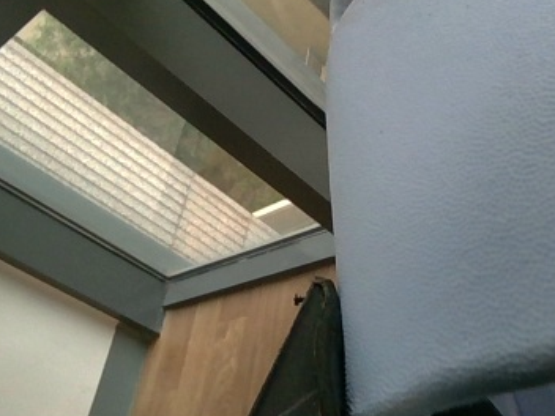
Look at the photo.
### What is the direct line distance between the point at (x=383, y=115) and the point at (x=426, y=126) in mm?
9 millimeters

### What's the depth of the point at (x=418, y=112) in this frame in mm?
78 millimeters

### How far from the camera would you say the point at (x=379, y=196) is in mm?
80 millimeters

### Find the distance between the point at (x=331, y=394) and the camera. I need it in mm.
71 millimeters

